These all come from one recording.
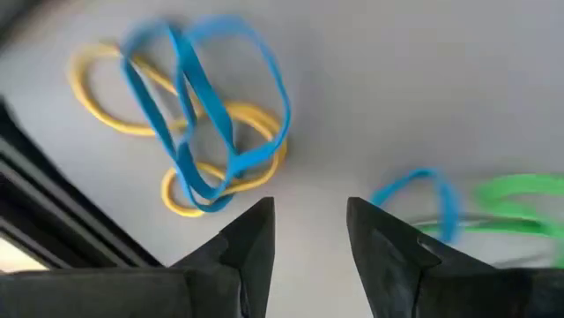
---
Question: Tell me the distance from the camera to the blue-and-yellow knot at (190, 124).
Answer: 10.7 cm.

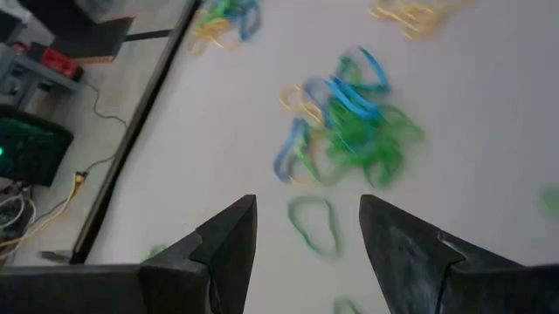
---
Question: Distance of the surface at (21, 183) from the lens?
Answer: 225.6 cm.

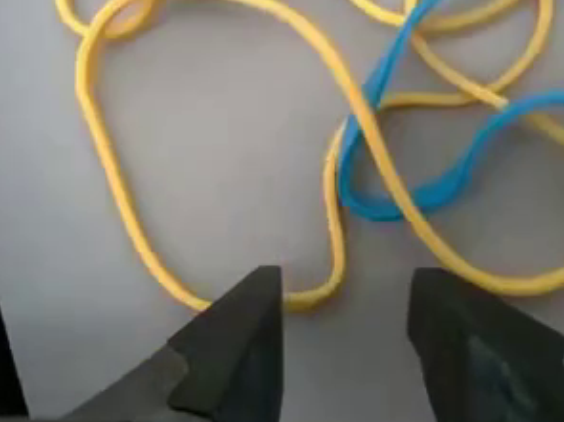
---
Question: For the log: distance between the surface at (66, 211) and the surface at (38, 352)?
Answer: 3.1 cm.

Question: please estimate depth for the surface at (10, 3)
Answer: 12.3 cm.

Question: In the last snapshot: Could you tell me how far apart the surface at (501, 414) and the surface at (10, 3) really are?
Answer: 11.5 cm.

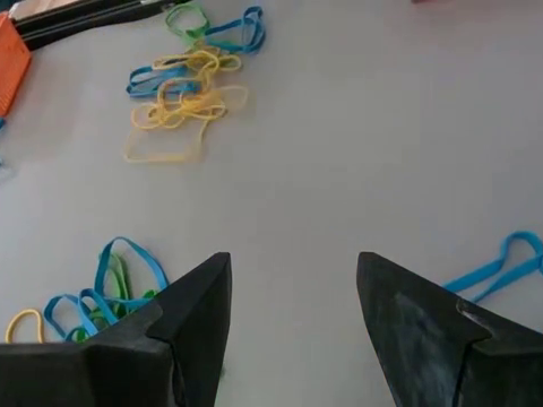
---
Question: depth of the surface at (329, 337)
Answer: 20.8 cm.

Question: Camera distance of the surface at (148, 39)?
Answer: 44.1 cm.

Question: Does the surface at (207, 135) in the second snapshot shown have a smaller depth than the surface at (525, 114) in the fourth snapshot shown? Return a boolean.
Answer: False

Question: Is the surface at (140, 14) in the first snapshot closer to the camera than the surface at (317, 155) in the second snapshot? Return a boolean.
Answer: True

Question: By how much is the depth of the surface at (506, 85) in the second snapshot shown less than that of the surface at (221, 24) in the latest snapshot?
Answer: 16.1 cm.

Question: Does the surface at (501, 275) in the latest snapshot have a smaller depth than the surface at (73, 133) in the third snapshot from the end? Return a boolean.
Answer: True

